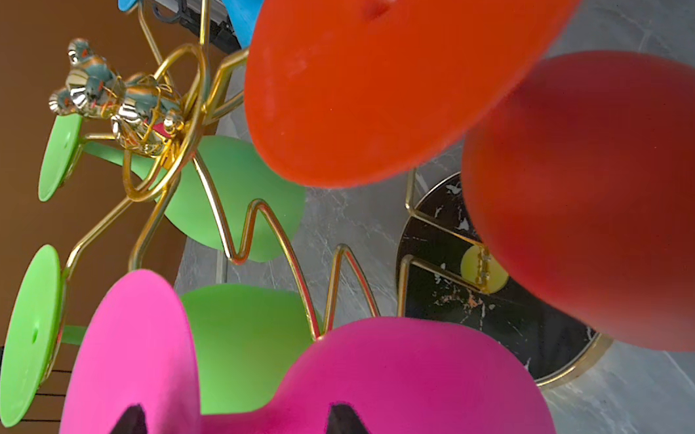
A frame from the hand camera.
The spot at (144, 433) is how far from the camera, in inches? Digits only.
3.5

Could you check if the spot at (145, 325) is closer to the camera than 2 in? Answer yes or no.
no

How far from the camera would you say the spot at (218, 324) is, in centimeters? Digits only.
23.7

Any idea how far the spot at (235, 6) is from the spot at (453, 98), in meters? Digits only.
0.230

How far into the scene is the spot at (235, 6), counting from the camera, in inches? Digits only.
9.9

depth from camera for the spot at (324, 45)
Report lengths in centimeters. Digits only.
8.8

